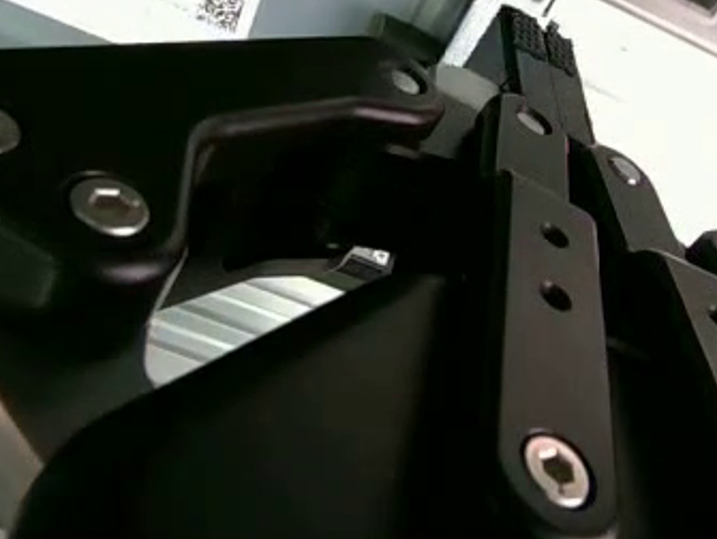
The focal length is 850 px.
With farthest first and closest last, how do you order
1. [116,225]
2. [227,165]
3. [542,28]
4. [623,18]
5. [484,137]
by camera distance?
1. [623,18]
2. [542,28]
3. [484,137]
4. [227,165]
5. [116,225]

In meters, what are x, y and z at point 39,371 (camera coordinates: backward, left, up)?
(-0.077, 0.027, -0.009)

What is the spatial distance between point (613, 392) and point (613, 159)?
50mm

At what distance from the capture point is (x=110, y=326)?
79 millimetres

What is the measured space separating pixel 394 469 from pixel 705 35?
0.341 m

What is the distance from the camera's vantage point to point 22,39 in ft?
0.736

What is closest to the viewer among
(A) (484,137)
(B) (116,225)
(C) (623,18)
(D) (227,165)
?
(B) (116,225)

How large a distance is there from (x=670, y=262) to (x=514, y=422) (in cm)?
4.7

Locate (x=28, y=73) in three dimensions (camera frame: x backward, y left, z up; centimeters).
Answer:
(-8.7, 3.2, 2.0)

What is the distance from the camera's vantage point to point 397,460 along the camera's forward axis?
0.074 metres

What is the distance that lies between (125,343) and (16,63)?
31 mm

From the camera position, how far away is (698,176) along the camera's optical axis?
16.03 inches

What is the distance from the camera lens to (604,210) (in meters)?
0.121

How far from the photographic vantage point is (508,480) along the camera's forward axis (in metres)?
0.065

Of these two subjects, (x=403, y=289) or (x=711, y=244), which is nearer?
(x=403, y=289)

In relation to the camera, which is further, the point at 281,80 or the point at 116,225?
the point at 281,80

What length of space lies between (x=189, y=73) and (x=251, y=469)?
0.050 metres

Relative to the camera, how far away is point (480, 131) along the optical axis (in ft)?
0.405

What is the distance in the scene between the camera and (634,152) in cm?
40.4

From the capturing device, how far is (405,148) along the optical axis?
116mm

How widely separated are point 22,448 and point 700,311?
0.074 m

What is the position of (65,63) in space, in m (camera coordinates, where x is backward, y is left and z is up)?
(-0.091, 0.030, 0.022)

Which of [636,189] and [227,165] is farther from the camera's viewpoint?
[636,189]
